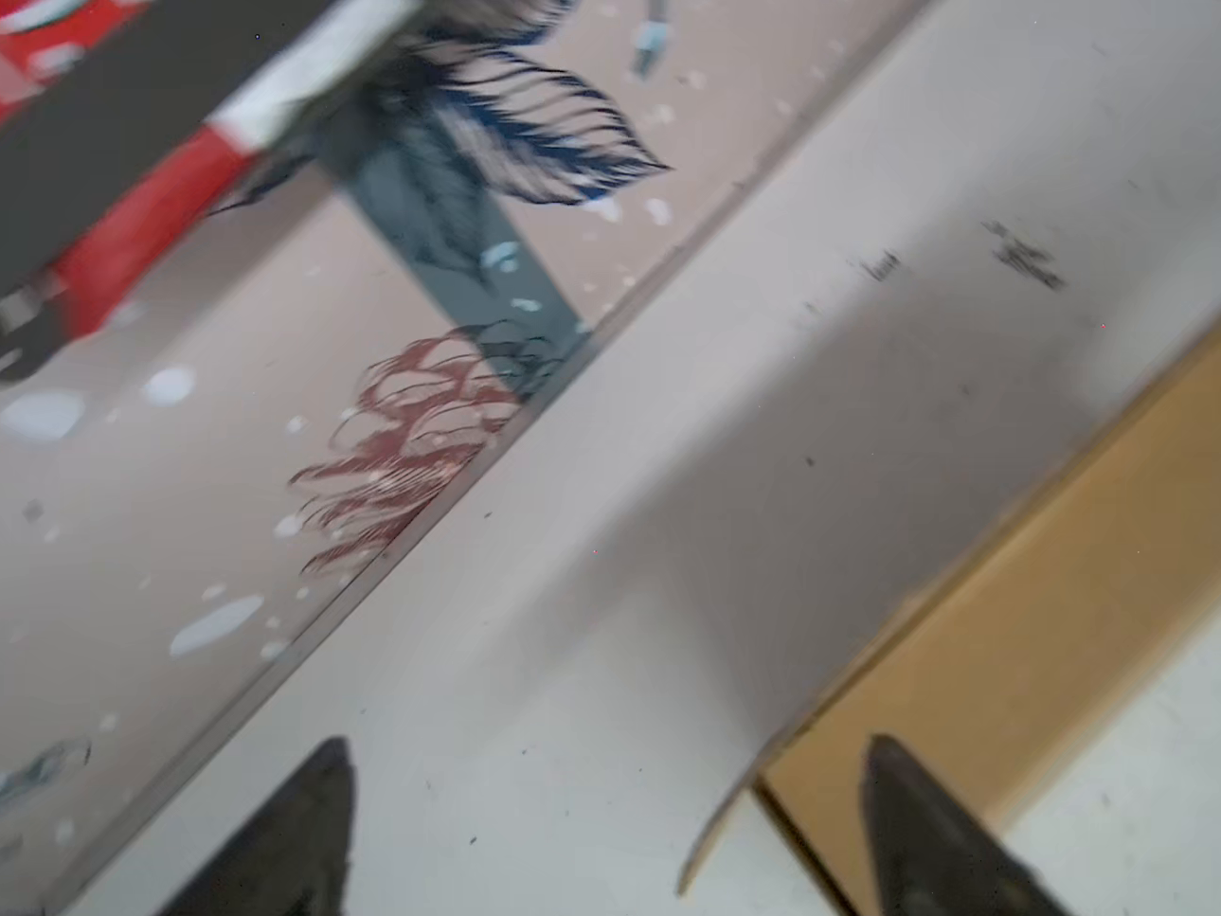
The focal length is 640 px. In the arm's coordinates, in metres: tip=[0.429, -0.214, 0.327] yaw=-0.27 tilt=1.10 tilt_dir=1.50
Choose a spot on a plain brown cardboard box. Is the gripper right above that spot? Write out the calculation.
Plain brown cardboard box: pixel (1013, 654)
Where the gripper would land: (812, 838)
Gap right in the image ≈ 0.086 m
Gap up in the image ≈ 0.039 m
Image right, in the arm's axes = (cos(yaw), sin(yaw)) = (cos(-0.27), sin(-0.27)) = (0.964, -0.267)
Image up, in the arm's axes = (-sin(yaw), cos(yaw)) = (0.267, 0.964)
Move = gap right · image right + gap up · image up = 0.086 · (0.964, -0.267) + 0.039 · (0.267, 0.964) = (0.093, 0.015) m
New position = tip + move = (0.429, -0.214) + (0.093, 0.015) = (0.522, -0.199) m
Length of the move = √(0.093² + 0.015²) = 0.094 m
Lined up (within 0.02 m)? 0.094 ≥ 0.02, so no
